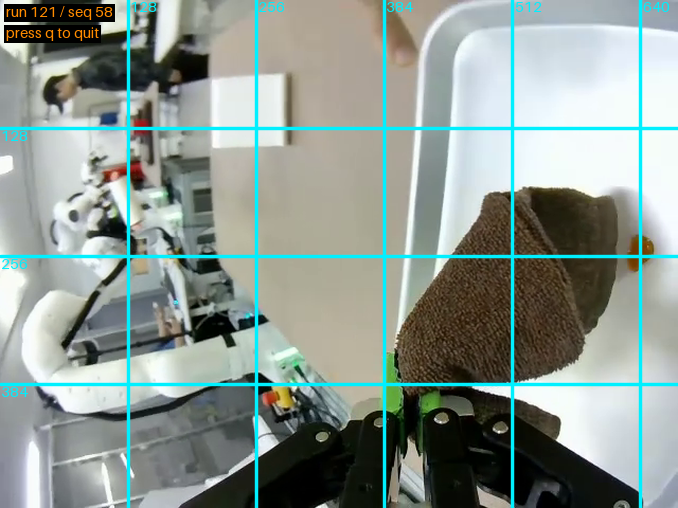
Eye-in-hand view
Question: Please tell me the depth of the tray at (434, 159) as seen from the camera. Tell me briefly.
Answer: Depth: 0.300 m.

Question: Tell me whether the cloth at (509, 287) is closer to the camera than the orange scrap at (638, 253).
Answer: Yes

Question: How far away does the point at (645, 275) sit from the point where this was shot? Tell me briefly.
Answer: Estimated at 0.179 m.

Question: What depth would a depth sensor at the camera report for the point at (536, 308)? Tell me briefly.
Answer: About 0.111 m from the camera.

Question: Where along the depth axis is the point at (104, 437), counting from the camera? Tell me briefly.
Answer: The camera is 2.964 m from the point at (104, 437).

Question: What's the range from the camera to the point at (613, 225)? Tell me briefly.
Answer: Roughly 0.174 m from the viewpoint.

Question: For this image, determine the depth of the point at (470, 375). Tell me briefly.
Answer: It's roughly 0.116 m from the lens.

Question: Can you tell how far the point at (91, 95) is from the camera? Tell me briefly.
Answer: Approximately 4.511 m.

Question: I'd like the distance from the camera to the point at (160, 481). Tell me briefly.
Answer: Estimated at 2.687 m.

